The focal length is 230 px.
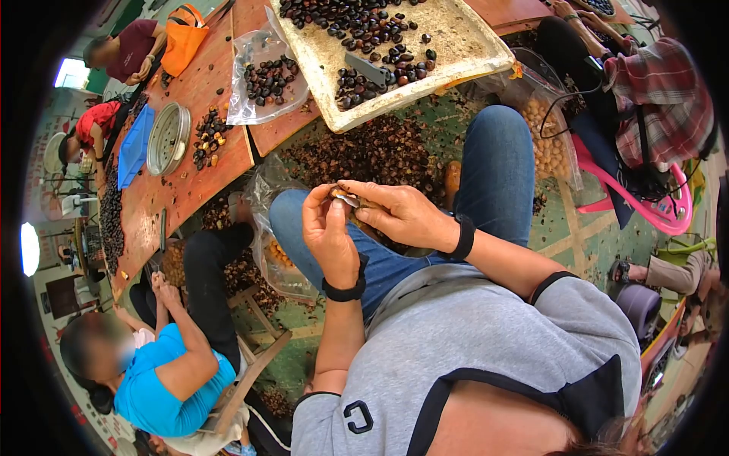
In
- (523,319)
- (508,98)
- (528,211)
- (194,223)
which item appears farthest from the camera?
(194,223)

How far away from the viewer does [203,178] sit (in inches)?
18.66

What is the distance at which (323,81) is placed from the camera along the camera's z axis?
0.41 meters

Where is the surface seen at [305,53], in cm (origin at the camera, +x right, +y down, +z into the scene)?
(-17.3, -41.1, 40.8)

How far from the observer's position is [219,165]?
1.510ft

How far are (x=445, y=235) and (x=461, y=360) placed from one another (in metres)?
0.15

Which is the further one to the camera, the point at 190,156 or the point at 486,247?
the point at 190,156

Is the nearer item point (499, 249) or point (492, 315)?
point (492, 315)

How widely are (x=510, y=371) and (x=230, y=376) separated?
2.593 ft

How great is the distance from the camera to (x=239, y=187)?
862 millimetres

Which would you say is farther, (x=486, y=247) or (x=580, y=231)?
(x=580, y=231)

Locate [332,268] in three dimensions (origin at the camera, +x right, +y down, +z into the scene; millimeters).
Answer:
(-63, 50, 302)

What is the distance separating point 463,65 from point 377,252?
0.45 metres

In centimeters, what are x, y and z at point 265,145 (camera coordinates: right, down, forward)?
(-27.2, -20.1, 48.3)

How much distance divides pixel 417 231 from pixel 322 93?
0.36 metres

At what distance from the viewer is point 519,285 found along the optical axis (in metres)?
0.30

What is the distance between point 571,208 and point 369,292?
0.90 m

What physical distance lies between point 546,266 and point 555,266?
2.0 centimetres

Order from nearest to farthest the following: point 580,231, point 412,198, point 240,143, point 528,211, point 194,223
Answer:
point 412,198 → point 528,211 → point 240,143 → point 580,231 → point 194,223

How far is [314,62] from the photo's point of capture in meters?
0.41

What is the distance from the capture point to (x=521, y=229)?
1.240 ft

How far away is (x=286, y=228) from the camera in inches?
17.22

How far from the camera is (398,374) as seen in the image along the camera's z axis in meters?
0.21
